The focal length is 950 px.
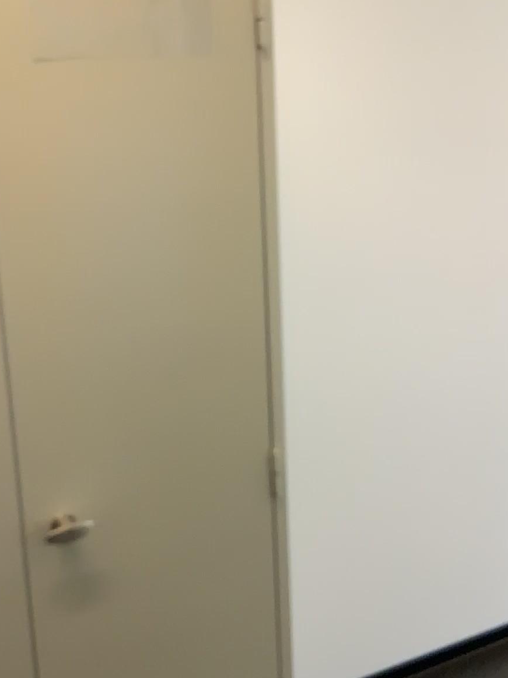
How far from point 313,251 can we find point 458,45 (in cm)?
66

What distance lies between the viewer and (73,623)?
160cm

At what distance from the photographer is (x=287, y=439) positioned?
236 cm

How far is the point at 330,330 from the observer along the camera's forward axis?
2.37 metres

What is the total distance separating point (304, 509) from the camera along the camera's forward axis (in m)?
2.43

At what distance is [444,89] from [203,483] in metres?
1.29

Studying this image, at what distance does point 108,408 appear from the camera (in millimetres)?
1560

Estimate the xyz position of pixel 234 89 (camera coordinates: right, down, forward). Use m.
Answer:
(-0.03, -0.41, 1.57)

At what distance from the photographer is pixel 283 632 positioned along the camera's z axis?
6.32 ft

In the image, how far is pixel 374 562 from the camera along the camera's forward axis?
2594mm

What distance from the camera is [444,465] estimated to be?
266 cm

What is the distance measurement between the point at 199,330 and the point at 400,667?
1.55 meters

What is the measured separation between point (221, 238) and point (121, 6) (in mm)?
403

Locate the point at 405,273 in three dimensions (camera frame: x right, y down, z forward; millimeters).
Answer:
(392, -170, 2457)

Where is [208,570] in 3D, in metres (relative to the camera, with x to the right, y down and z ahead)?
(-0.08, 0.42, 1.72)

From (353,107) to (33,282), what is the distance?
1.11m

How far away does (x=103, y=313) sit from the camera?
152 cm
